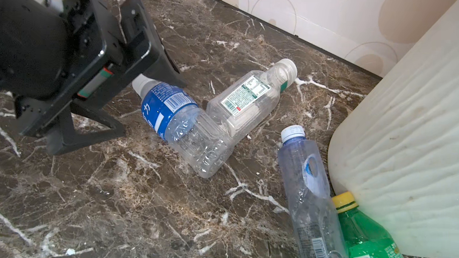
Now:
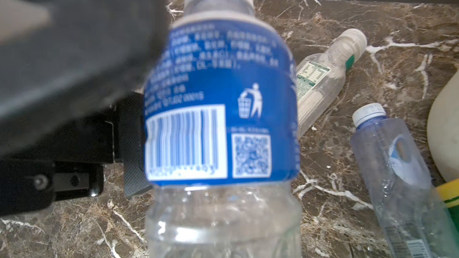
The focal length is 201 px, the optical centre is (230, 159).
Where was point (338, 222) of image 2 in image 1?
[261, 223]
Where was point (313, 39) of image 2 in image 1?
[256, 57]
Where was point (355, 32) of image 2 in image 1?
[290, 62]
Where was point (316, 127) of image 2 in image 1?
[251, 136]
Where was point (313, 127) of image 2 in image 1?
[249, 136]
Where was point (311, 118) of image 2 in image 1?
[248, 127]
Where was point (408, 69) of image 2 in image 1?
[320, 104]
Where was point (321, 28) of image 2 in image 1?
[263, 50]
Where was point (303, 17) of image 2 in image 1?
[249, 34]
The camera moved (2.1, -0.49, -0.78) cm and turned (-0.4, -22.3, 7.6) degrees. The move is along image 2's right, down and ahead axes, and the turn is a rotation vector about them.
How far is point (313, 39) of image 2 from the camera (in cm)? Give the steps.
Match in image 1: (256, 57)
Lens distortion: small, but non-square pixels can throw off triangulation
Depth by eye ≈ 34.2 cm
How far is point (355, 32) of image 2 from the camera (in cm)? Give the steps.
Match in image 1: (290, 62)
Lens distortion: small, but non-square pixels can throw off triangulation
Depth by eye ≈ 26.9 cm
